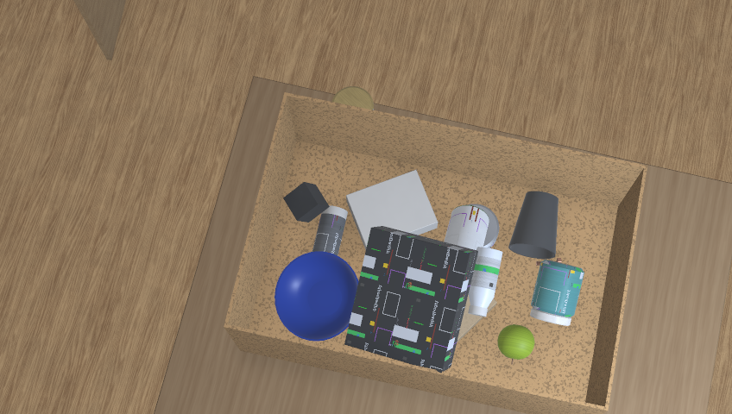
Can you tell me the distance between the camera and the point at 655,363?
2.001 meters

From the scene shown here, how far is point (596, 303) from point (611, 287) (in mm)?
84

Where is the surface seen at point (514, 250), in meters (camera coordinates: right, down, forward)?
(0.261, 0.076, 2.043)

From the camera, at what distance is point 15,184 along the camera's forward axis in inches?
122.22

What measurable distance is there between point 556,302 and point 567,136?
1.239 meters

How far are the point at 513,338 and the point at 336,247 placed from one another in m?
0.342

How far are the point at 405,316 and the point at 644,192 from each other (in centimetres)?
56.1

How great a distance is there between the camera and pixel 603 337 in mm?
1922

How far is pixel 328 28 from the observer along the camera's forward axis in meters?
3.220

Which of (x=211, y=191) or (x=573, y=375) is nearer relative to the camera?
(x=573, y=375)

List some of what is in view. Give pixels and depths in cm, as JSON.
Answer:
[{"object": "cup", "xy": [536, 226], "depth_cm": 199.0}, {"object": "bowl", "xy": [316, 296], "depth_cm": 200.0}]

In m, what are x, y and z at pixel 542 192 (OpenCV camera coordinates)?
(0.305, -0.025, 2.015)

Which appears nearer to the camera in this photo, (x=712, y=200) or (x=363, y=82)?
(x=712, y=200)

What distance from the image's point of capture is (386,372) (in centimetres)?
188.2

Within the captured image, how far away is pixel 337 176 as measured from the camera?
2.103 m

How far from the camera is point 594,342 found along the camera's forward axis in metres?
2.009

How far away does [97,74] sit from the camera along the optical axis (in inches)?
125.64
